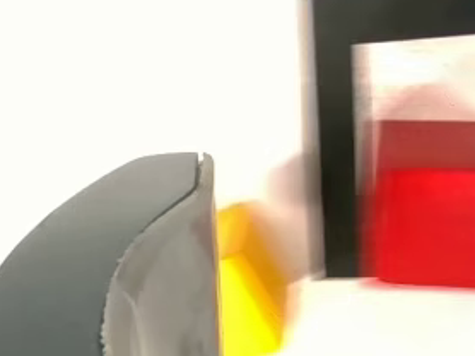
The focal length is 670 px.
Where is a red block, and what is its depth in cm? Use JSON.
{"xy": [441, 197], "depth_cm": 19.1}
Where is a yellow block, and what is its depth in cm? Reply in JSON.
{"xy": [252, 278], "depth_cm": 22.9}
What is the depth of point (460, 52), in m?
0.211
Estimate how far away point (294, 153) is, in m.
0.235
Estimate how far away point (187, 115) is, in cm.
23.5
